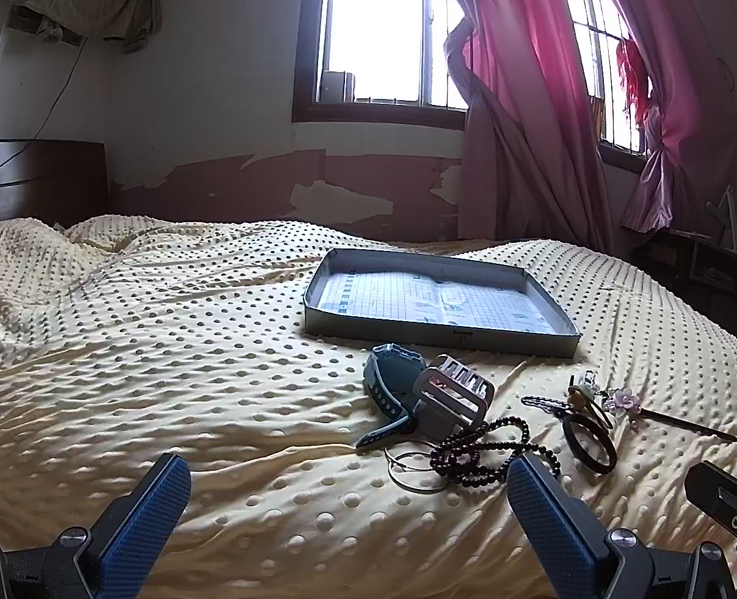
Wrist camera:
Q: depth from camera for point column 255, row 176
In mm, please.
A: 1342 mm
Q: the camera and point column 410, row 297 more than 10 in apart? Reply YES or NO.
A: YES
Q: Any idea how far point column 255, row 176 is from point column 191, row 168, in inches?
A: 11.2 in
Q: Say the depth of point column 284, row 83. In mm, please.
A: 1244 mm
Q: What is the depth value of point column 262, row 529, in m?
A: 0.177 m
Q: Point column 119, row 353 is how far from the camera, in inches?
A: 11.6 in
